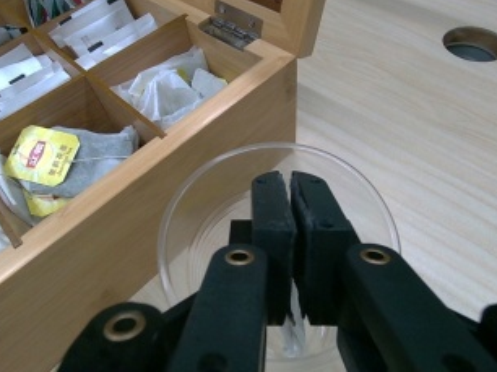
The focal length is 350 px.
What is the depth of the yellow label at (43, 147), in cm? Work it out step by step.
Real size ≈ 2.7 cm
Edges: (36, 181), (48, 128)
Size in the image = √((48 − 36)² + (181 − 128)²) = 54 px
Depth = focal length × real size ÷ size in the image = 350 × 2.7 ÷ 54 = 17.5 cm
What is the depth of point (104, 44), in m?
0.22
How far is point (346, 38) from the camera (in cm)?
31.1
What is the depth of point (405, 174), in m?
0.22
